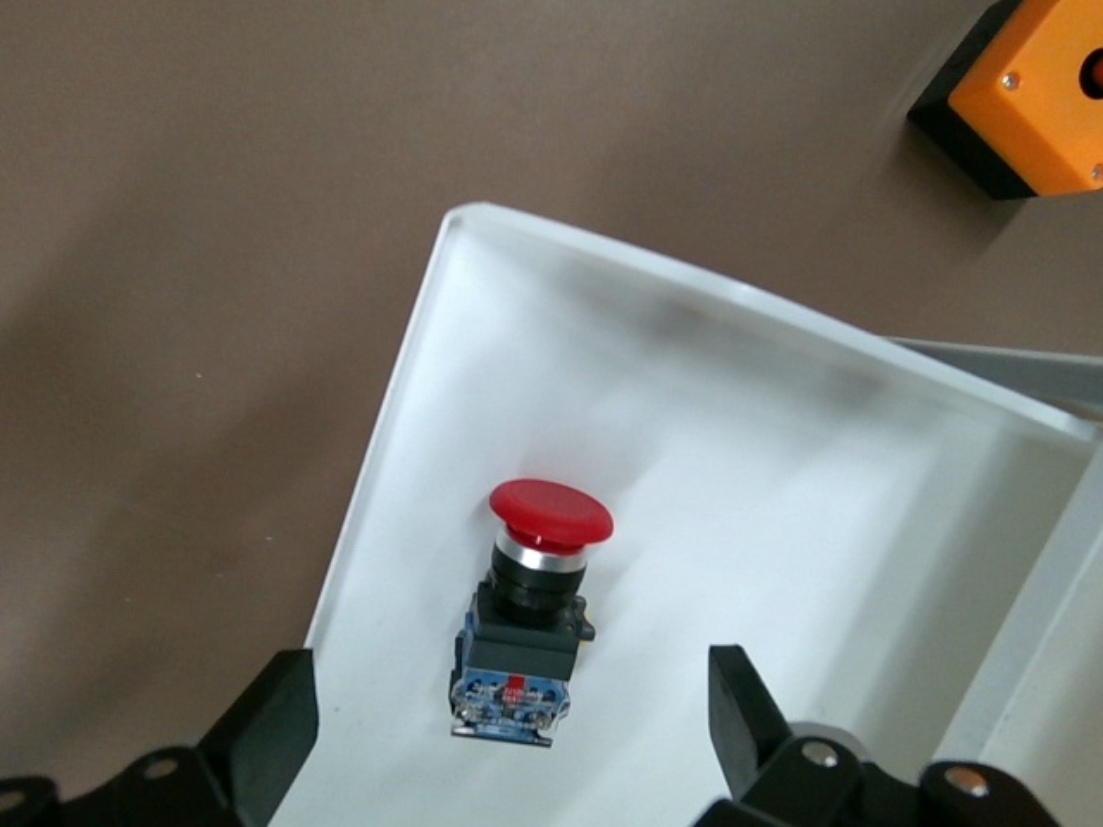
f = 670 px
Input: What distance is the round red cap at 554,517 from the camera at (inches)? Just the number.
Output: 8
